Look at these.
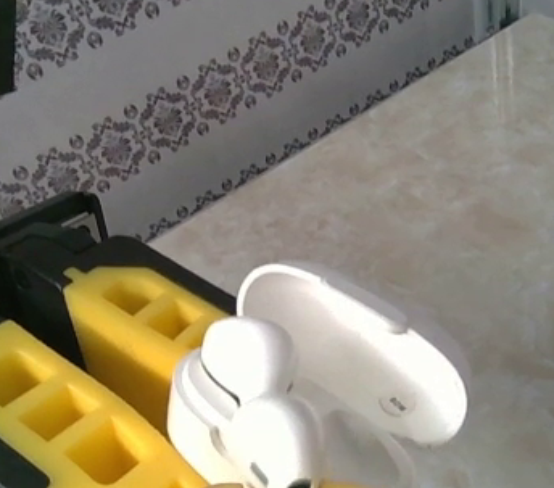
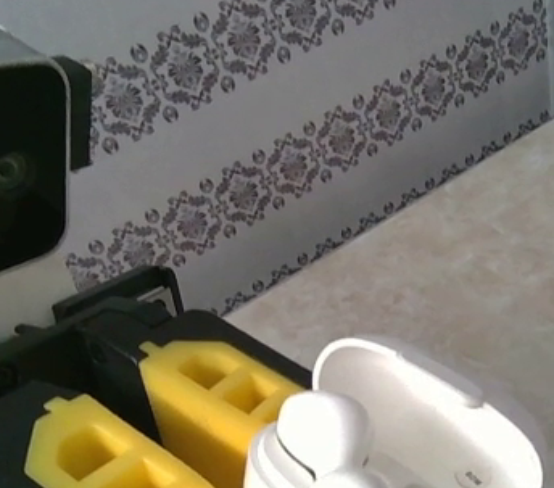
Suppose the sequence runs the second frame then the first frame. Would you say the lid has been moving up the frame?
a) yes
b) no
a)

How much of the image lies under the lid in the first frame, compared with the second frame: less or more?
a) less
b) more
b)

